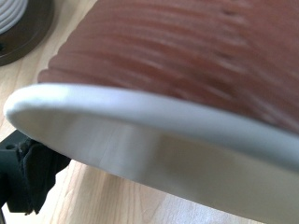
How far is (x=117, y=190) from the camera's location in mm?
143

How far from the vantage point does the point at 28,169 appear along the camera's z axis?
0.07 meters

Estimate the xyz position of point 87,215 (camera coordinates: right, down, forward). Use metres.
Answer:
(-0.042, 0.070, 0.135)

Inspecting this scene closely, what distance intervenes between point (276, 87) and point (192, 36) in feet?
0.07

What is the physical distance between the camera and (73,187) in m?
0.14

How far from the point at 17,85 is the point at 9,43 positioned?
0.03m

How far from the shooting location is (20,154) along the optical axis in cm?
6.4

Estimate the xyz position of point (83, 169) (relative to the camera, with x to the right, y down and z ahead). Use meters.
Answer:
(-0.047, 0.041, 0.142)

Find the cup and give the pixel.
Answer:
(219, 56)

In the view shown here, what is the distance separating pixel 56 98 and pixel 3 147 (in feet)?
0.11

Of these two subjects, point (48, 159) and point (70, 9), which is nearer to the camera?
point (48, 159)

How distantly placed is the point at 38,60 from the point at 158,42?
5.56 inches

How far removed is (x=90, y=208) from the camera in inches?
5.38

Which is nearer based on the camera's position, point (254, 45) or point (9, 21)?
point (254, 45)

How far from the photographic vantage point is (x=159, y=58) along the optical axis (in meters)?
0.05

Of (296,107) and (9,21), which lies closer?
(296,107)

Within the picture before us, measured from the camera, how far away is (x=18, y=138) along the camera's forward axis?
0.222 feet

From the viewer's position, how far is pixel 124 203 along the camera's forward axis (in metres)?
0.14
